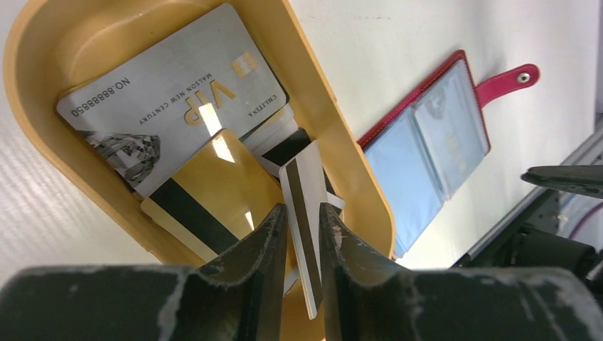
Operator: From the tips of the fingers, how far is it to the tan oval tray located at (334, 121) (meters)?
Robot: around 0.046 meters
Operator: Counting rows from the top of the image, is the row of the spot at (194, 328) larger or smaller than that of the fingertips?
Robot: larger
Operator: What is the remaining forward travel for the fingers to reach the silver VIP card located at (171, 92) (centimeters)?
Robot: around 3.2 centimeters
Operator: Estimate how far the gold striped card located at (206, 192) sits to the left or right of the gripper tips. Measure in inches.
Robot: left: 1.8 inches
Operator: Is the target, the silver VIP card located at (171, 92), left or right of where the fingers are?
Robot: left
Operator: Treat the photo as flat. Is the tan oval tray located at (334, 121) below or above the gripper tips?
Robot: above
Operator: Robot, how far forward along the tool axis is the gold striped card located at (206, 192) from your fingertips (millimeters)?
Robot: around 7 millimeters
